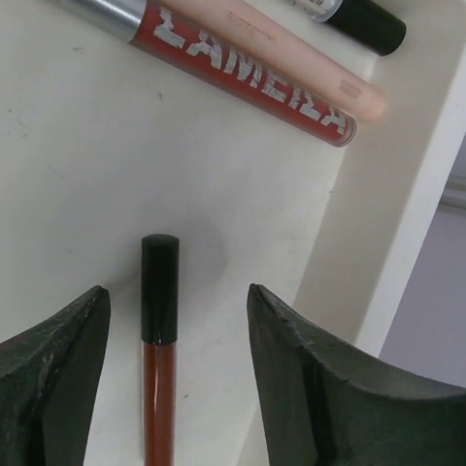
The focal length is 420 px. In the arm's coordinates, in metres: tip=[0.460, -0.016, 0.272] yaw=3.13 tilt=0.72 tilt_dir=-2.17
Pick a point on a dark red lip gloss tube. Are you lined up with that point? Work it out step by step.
Dark red lip gloss tube: at (160, 245)
Going straight down, the gripper lands at: (175, 292)
Gap right in the picture: about -0.004 m
Gap up in the picture: about 0.017 m
Picture right, in the arm's axes = (cos(yaw), sin(yaw)) = (cos(3.13), sin(3.13)) = (-1.000, 0.012)
Picture up, in the arm's axes = (-sin(yaw), cos(yaw)) = (-0.012, -1.000)
Move = gap right * picture right + gap up * picture up = -0.004 * (-1.000, 0.012) + 0.017 * (-0.012, -1.000) = (0.004, -0.017) m
Goal = tip + move = (0.460, -0.016) + (0.004, -0.017) = (0.464, -0.033) m
Distance to move = sqrt(0.004^2 + (-0.017)^2) = 0.017 m
Lined up (within 0.02 m)? 0.017 < 0.02, so yes
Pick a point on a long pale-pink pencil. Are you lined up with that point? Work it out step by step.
Long pale-pink pencil: at (237, 23)
Going straight down, the gripper lands at: (175, 292)
Gap right in the picture: about 0.021 m
Gap up in the picture: about 0.088 m
Picture right, in the arm's axes = (cos(yaw), sin(yaw)) = (cos(3.13), sin(3.13)) = (-1.000, 0.012)
Picture up, in the arm's axes = (-sin(yaw), cos(yaw)) = (-0.012, -1.000)
Move = gap right * picture right + gap up * picture up = 0.021 * (-1.000, 0.012) + 0.088 * (-0.012, -1.000) = (-0.022, -0.088) m
Goal = tip + move = (0.460, -0.016) + (-0.022, -0.088) = (0.438, -0.104) m
Distance to move = sqrt((-0.022)^2 + (-0.088)^2) = 0.091 m
Lined up (within 0.02 m)? 0.091 >= 0.02, so no
